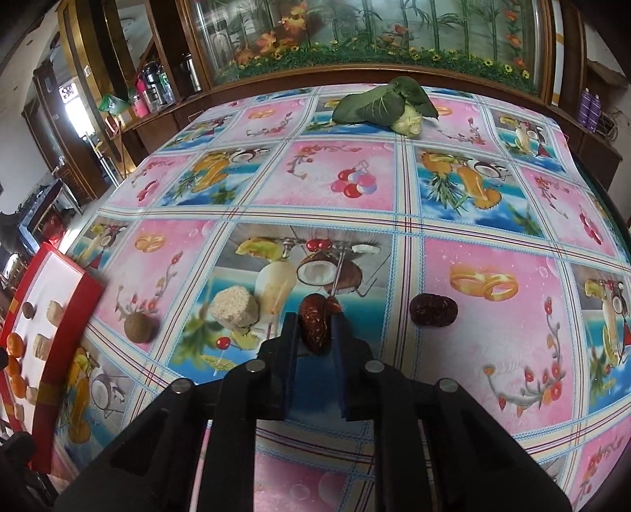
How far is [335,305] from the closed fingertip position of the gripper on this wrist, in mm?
16

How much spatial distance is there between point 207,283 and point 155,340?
58 mm

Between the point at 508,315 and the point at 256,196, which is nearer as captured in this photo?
the point at 508,315

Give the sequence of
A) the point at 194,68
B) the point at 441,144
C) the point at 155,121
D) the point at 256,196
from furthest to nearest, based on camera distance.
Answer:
1. the point at 155,121
2. the point at 194,68
3. the point at 441,144
4. the point at 256,196

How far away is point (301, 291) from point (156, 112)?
5.429 feet

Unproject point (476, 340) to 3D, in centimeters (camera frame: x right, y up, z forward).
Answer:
(9.1, -4.5, 10.7)

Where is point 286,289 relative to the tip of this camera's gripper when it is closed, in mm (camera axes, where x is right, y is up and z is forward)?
(-17, 18, 19)

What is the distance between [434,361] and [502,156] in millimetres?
276

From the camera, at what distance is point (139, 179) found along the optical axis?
0.310 m

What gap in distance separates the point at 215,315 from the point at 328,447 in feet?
0.304

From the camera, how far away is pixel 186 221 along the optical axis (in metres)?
0.212

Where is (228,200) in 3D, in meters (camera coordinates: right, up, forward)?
(-0.081, 0.057, 0.219)

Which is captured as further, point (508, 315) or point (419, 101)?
point (419, 101)

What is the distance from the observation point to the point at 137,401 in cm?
10.9

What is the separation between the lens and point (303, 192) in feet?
0.679

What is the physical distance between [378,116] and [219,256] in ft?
0.814

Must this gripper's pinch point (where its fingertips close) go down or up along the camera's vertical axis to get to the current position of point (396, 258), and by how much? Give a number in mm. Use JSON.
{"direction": "up", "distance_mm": 37}

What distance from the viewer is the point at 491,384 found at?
3.53 inches

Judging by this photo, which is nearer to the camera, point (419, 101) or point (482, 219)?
point (482, 219)

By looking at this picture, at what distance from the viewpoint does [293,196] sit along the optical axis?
0.205 metres

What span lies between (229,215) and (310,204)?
73mm

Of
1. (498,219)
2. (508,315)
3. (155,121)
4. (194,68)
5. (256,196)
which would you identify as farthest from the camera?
(155,121)

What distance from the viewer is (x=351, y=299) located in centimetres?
13.7

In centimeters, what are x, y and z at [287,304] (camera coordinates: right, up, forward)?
(-1.5, -2.6, 14.2)

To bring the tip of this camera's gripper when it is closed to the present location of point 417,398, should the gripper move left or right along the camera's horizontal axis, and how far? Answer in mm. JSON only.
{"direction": "right", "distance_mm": 33}

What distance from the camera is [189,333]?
138mm

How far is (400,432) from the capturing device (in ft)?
0.157
